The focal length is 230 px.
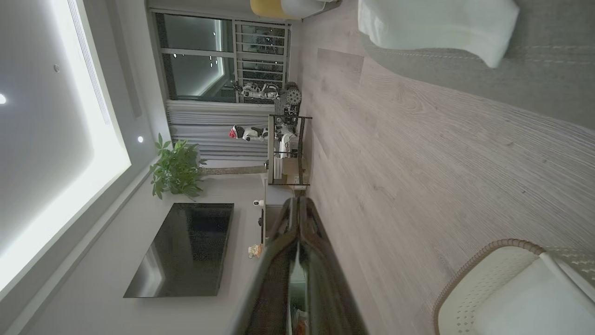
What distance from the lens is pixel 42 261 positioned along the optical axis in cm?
199.5

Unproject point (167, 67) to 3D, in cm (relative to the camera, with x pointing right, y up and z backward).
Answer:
(-206.5, 159.0, -367.8)

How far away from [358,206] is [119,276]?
7.293ft

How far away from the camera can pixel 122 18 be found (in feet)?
10.12

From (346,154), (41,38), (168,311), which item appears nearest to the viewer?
(346,154)

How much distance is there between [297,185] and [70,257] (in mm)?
2350

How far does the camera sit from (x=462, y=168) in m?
0.58

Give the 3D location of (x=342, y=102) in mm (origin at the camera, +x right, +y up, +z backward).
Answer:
(296, 426, -1532)

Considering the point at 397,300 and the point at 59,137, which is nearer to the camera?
the point at 397,300

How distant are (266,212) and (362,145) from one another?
1489mm

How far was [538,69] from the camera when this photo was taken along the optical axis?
19.0cm

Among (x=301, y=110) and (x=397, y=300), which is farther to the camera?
(x=301, y=110)

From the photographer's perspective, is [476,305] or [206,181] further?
[206,181]

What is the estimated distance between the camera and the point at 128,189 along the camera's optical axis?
3.17 m

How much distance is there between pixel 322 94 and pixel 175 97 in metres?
2.93

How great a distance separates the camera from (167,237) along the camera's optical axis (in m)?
2.35

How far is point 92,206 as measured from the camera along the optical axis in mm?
2618

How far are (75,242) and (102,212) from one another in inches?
18.82

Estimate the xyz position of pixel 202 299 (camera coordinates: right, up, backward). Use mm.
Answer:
(-771, -1080, -1902)

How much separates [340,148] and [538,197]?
1.20 metres

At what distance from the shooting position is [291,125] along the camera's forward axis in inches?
146.62

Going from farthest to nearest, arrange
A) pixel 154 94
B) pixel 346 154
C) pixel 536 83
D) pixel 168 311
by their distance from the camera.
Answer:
pixel 154 94
pixel 168 311
pixel 346 154
pixel 536 83

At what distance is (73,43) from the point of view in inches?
100.59
